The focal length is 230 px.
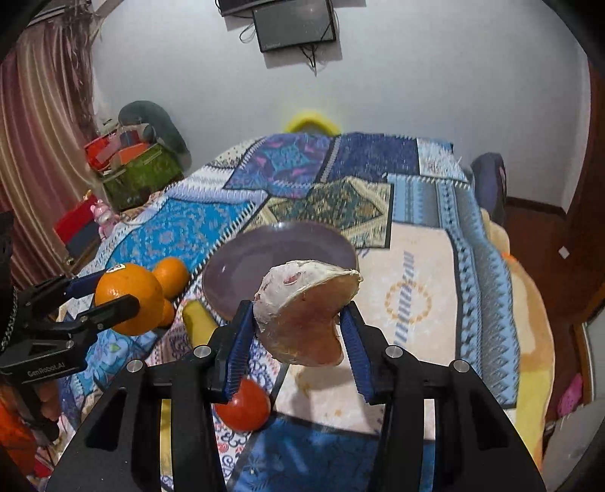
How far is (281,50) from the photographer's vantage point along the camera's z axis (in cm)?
88.7

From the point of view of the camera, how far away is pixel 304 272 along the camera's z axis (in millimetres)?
96

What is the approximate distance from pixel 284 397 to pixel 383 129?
1316 millimetres

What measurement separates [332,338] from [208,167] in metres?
0.547

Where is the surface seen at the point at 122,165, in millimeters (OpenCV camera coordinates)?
(-1069, -527, 1084)

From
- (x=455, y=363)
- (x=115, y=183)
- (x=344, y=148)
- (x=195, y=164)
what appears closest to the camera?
(x=455, y=363)

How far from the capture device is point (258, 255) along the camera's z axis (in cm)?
32.3

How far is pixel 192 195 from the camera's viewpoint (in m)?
0.502

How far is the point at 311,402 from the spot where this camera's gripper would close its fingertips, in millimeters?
110

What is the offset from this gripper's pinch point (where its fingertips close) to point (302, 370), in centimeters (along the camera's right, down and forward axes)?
(0.6, 7.6, 7.1)

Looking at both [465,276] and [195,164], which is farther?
[195,164]

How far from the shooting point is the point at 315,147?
0.547 m

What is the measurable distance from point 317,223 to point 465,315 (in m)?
0.243

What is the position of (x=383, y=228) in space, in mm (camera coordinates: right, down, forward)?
(131, -34, 329)

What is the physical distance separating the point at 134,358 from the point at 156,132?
1.556 meters

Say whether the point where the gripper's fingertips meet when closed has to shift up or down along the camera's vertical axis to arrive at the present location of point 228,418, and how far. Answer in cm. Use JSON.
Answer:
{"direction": "down", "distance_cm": 9.7}

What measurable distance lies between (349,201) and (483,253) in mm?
239

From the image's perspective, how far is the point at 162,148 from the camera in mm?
1324

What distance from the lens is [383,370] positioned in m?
0.067

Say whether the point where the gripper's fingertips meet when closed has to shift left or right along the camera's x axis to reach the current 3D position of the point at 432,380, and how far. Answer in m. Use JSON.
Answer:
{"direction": "right", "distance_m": 0.045}

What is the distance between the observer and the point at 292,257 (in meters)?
0.310

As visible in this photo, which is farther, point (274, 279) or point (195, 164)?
point (195, 164)

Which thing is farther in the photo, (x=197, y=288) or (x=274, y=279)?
(x=197, y=288)

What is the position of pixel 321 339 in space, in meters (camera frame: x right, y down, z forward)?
(0.013, 0.046, 0.115)

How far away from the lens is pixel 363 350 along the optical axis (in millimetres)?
77

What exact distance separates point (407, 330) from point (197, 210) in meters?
0.438

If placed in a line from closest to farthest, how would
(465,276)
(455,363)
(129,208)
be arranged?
(455,363) → (465,276) → (129,208)
